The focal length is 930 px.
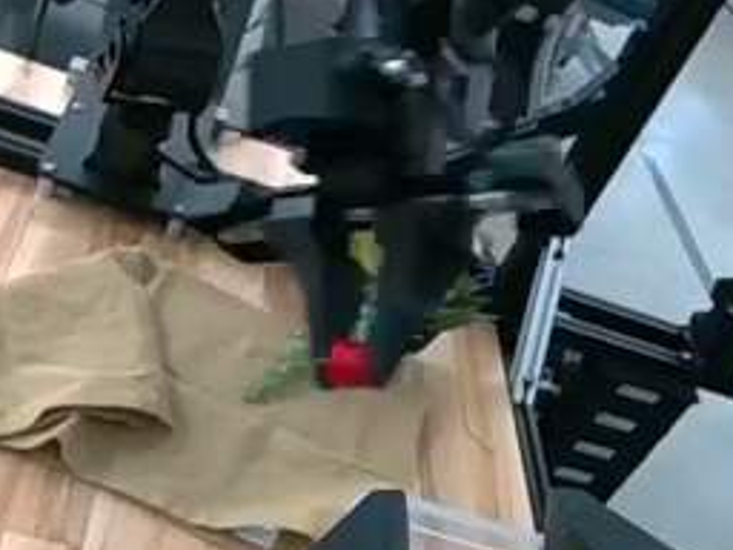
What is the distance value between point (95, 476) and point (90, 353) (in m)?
0.100

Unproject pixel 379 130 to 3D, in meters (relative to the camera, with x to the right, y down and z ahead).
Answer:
(0.006, -0.058, 0.391)

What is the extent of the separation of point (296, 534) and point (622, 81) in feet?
1.416

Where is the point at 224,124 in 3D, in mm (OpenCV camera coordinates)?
(-138, -145, 940)

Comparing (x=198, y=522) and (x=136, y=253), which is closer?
(x=198, y=522)

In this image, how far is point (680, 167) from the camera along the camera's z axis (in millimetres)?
3920

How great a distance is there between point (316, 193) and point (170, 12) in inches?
14.10

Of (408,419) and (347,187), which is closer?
(347,187)

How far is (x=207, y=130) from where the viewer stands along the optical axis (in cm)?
91.7

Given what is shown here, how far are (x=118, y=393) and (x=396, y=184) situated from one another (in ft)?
0.941

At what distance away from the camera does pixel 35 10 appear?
2784 millimetres

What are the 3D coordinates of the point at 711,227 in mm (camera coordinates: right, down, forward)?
(1327, -177, 3541)

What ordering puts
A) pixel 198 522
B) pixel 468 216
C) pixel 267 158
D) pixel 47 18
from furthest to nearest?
1. pixel 47 18
2. pixel 267 158
3. pixel 198 522
4. pixel 468 216

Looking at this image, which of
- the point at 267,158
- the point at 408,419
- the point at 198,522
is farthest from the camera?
the point at 267,158

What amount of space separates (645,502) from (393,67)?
6.567 ft

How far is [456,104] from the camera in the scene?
415mm

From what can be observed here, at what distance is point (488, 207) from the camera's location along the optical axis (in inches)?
15.14

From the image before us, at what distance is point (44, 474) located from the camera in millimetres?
562

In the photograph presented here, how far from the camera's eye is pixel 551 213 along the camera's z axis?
39.3 cm

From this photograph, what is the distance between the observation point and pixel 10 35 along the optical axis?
261.2cm

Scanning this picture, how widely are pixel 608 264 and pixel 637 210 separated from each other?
0.535 meters

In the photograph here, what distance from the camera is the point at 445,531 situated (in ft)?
1.878

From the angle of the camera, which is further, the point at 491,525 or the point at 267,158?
the point at 267,158
